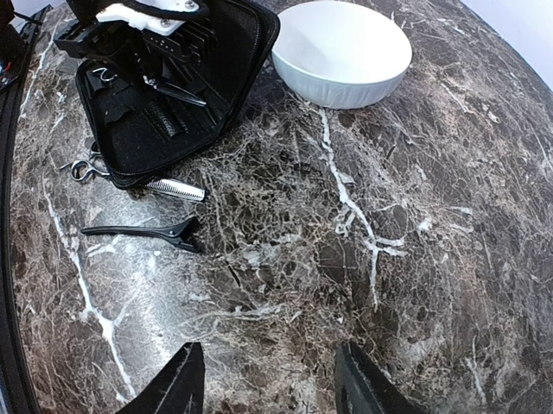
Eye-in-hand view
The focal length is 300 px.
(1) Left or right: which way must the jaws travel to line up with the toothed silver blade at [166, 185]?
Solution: left
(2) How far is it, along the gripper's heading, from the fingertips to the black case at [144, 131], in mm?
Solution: 195 millimetres
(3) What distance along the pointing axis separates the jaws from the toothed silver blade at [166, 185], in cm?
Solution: 16.2 centimetres
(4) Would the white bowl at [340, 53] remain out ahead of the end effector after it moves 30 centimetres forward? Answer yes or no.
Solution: no
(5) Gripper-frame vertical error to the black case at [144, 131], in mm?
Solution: up 43 millimetres
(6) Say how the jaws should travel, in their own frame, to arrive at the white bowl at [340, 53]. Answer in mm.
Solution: right 56 millimetres; up 108 millimetres; forward 180 millimetres
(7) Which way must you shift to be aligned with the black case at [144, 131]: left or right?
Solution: left
